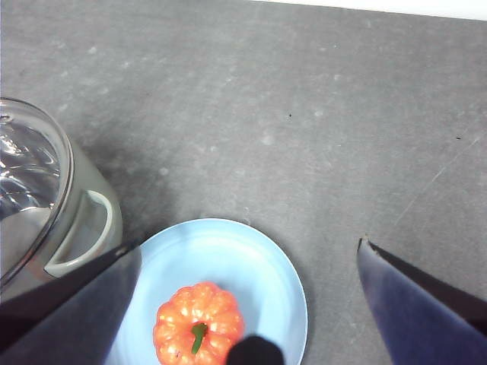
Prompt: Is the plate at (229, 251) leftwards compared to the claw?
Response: yes

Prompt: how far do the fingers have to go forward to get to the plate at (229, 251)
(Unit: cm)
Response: 20.8 cm

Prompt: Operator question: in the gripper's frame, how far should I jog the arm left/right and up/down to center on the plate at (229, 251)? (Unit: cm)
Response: left 2.2 cm, then down 13.5 cm

